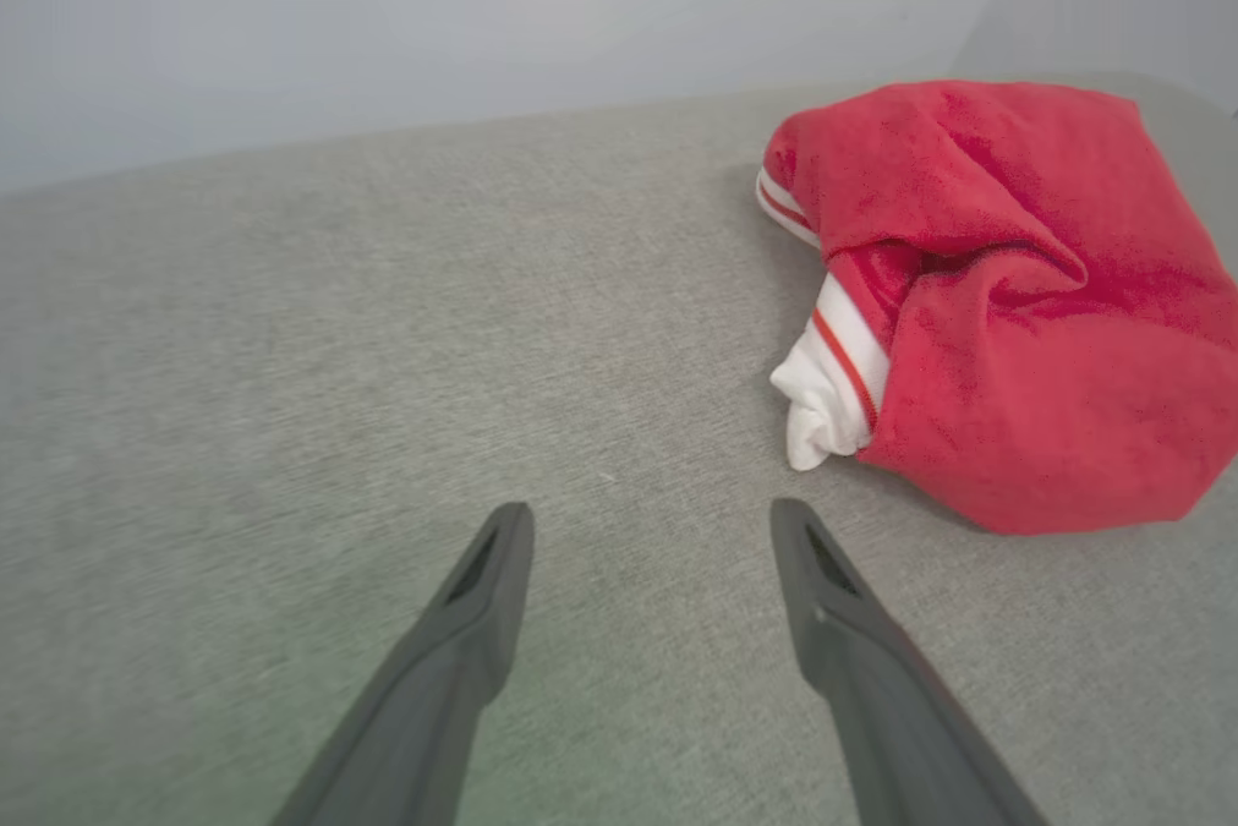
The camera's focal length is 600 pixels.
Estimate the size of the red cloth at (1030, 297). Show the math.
True size ≈ 15.7 cm
Endpoints: (961, 82), (1104, 527)
Apparent size = √((1104 - 961)² + (527 - 82)²) = 467 px
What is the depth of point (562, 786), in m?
0.136
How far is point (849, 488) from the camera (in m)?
0.192
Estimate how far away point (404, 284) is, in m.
0.204
